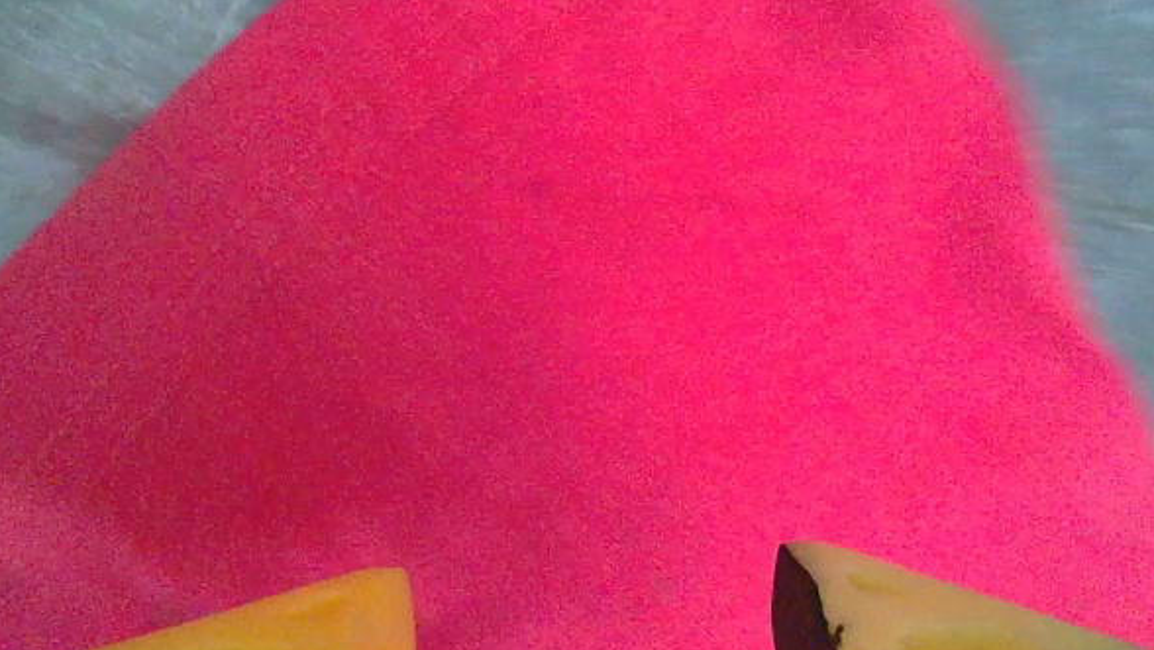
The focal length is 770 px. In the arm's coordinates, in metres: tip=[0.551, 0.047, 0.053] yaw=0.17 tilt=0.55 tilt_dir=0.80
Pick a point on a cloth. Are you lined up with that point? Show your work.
Cloth: at (611, 218)
Spot straight below the gripper: (510, 501)
Gap right in the image ≈ 0.018 m
Gap up in the image ≈ 0.044 m
Image right, in the arm's axes = (cos(yaw), sin(yaw)) = (cos(0.17), sin(0.17)) = (0.986, 0.169)
Image up, in the arm's axes = (-sin(yaw), cos(yaw)) = (-0.169, 0.986)
Move = gap right × image right + gap up × image up = 0.018 × (0.986, 0.169) + 0.044 × (-0.169, 0.986) = (0.010, 0.046) m
Goal = tip + move = (0.551, 0.047) + (0.010, 0.046) = (0.561, 0.093) m
Distance to move = √(0.010² + 0.046²) = 0.047 m
Lined up (within 0.02 m)? 0.047 ≥ 0.02, so no
